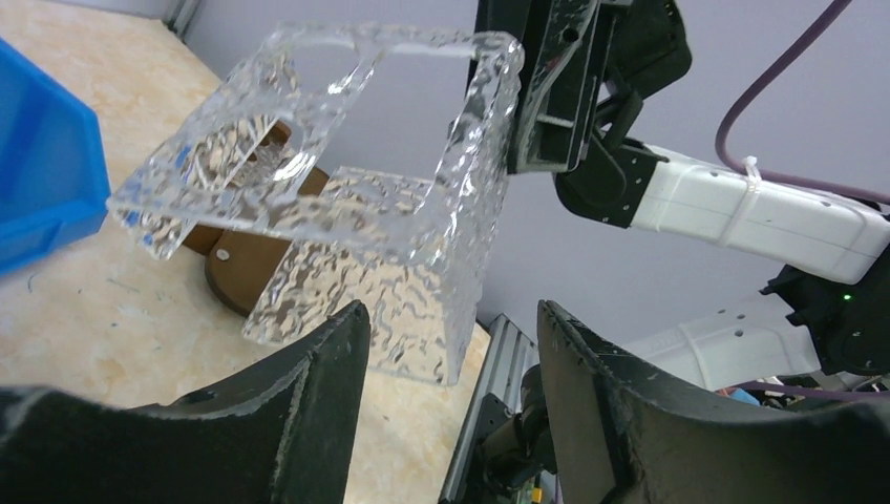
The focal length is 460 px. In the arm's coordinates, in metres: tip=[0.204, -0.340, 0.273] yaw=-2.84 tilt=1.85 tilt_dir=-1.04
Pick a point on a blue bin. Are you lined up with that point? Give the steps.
Blue bin: at (54, 172)
Going straight down, the gripper lands at: (400, 364)
Offset right in the image ≈ -0.212 m
Offset up in the image ≈ 0.185 m
Image right, in the arm's axes = (cos(yaw), sin(yaw)) = (cos(-2.84), sin(-2.84)) = (-0.955, -0.297)
Image up, in the arm's axes = (-sin(yaw), cos(yaw)) = (0.297, -0.955)
Move = offset right × image right + offset up × image up = -0.212 × (-0.955, -0.297) + 0.185 × (0.297, -0.955) = (0.257, -0.114) m
New position = tip + move = (0.204, -0.340) + (0.257, -0.114) = (0.461, -0.454) m
Length of the move = √(0.257² + (-0.114)²) = 0.281 m
Lined up (within 0.02 m)? 0.281 ≥ 0.02, so no
